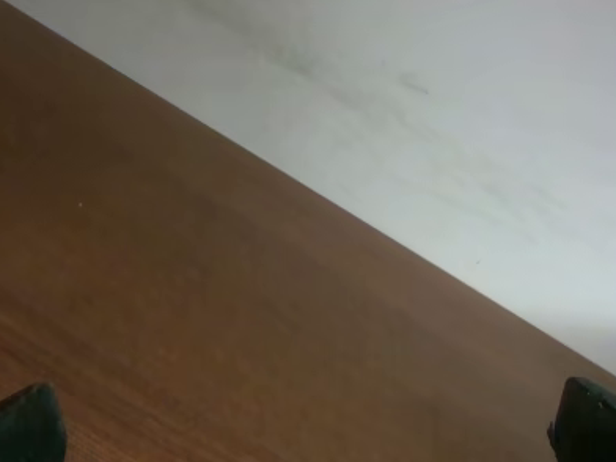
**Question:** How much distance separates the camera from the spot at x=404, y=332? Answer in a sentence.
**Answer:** The distance from the camera to the spot at x=404, y=332 is 0.482 m.

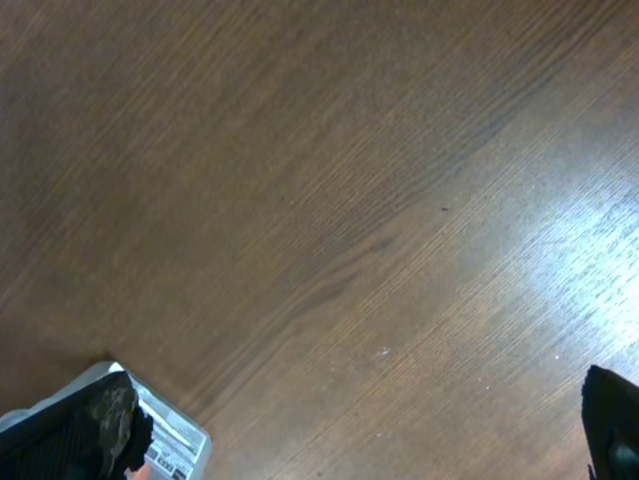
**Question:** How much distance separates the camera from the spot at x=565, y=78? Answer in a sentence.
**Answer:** The distance from the camera to the spot at x=565, y=78 is 0.289 m.

